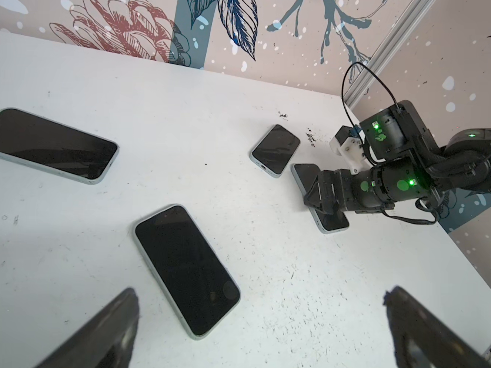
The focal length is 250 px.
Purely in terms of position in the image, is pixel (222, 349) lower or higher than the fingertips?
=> lower
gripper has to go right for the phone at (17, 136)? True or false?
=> false
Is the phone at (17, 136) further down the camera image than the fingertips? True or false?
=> false
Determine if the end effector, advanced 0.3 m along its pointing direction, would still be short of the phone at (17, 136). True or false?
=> false
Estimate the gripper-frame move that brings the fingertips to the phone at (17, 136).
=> 0.314 m to the left / 0.035 m down / 0.235 m forward
